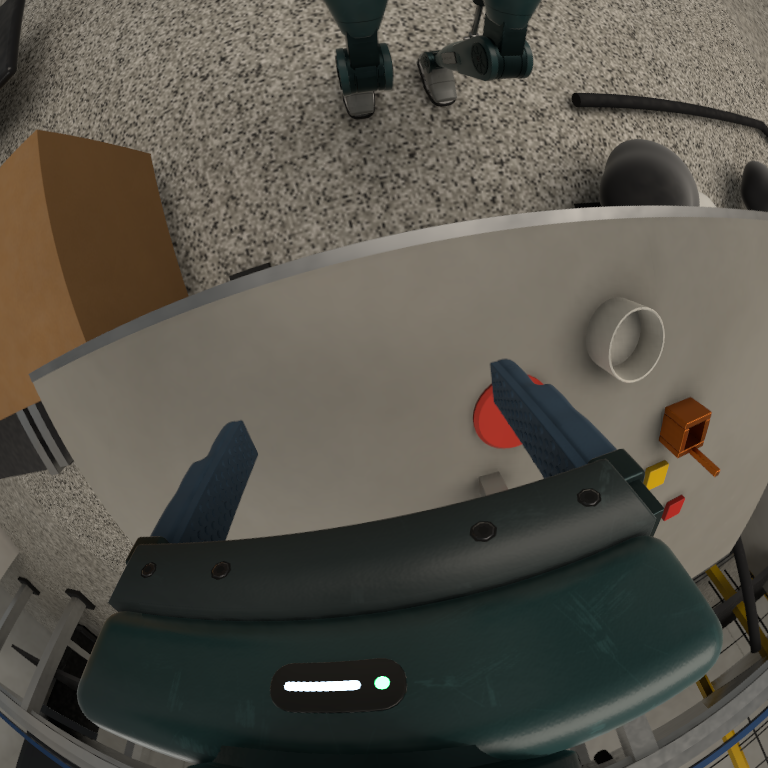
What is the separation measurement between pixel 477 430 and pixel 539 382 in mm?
77

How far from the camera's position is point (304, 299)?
282mm

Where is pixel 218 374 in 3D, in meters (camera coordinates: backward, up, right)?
(-0.305, 0.009, -0.154)

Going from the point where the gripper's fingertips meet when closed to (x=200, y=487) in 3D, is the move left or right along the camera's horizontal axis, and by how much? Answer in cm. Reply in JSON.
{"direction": "left", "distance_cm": 5.6}

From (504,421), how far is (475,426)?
3.0 cm

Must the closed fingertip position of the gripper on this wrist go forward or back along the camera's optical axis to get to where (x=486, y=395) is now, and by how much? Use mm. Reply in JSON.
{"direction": "forward", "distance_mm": 170}

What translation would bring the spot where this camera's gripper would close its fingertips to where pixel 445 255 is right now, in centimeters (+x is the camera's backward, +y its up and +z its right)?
(-12.1, 11.7, 5.8)

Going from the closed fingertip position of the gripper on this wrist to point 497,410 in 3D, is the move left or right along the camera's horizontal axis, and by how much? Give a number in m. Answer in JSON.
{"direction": "right", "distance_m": 0.116}

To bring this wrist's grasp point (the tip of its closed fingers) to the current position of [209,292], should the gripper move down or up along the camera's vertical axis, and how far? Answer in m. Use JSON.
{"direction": "up", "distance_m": 0.091}

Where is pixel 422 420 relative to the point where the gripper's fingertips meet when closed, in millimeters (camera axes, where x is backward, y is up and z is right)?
(-184, -23, 44)

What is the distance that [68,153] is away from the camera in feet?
1.387

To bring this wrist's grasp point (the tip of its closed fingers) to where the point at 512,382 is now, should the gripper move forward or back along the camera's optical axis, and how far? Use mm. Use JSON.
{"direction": "back", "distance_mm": 27}

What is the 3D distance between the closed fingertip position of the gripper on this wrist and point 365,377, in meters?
0.164

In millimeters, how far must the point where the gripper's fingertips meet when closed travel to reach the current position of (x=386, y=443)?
199

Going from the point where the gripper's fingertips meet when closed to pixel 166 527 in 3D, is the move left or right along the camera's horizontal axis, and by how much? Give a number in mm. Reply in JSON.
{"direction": "left", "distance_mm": 60}

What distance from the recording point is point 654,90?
77.2cm

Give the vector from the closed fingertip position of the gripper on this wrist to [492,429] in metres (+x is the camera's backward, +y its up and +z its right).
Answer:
(-0.184, -0.033, 0.114)

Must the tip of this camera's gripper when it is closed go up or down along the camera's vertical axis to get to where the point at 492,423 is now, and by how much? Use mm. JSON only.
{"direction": "down", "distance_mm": 27}

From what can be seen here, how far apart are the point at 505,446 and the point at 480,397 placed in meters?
0.065

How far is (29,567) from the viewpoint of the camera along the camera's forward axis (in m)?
1.879
